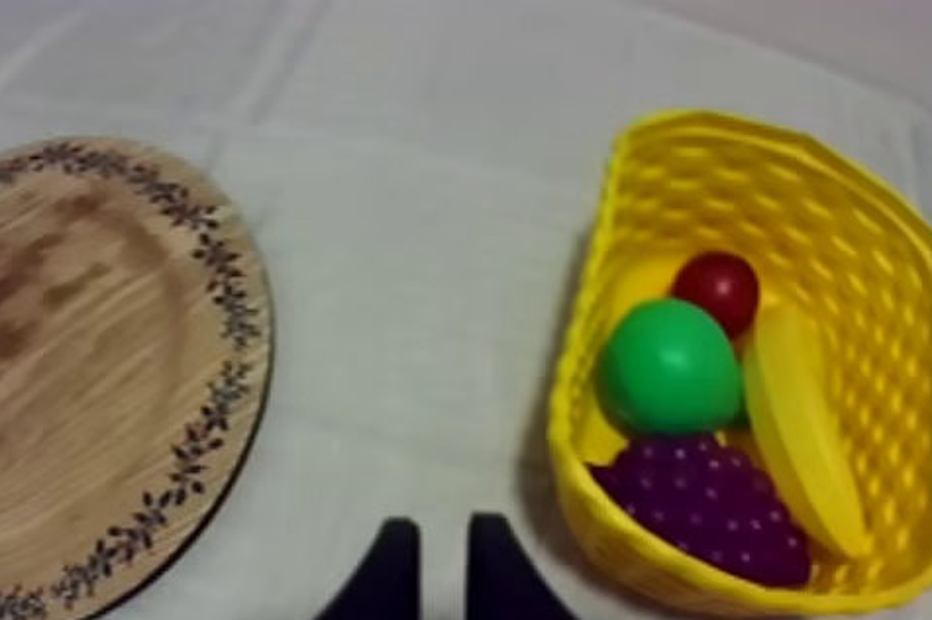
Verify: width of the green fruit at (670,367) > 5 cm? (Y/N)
Y

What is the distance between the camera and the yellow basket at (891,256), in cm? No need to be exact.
34 cm

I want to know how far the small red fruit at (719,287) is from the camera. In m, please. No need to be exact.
0.36 m

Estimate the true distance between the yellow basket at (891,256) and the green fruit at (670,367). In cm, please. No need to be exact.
14 cm

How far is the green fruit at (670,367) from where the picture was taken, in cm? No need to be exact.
33 cm

